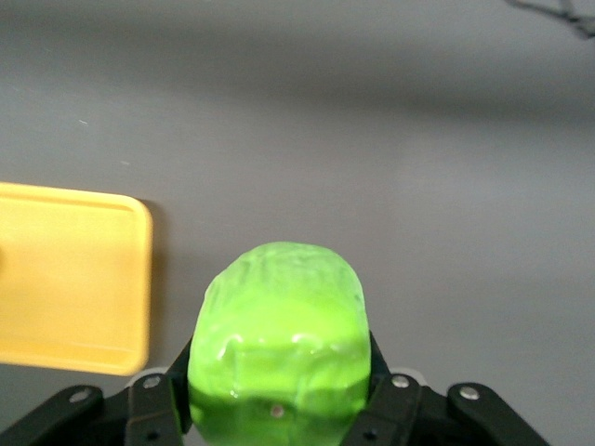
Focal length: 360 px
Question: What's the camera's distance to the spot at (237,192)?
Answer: Roughly 20.3 inches

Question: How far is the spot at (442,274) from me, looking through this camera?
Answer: Roughly 20.5 inches

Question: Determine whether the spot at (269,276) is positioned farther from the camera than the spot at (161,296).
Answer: No

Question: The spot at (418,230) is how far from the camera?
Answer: Roughly 20.3 inches

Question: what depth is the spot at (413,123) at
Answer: Roughly 19.6 inches

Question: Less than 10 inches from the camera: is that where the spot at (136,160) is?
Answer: No

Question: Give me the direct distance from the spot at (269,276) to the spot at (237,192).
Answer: Roughly 16.0 inches

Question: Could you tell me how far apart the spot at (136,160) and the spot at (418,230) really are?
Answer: Roughly 16.5 inches

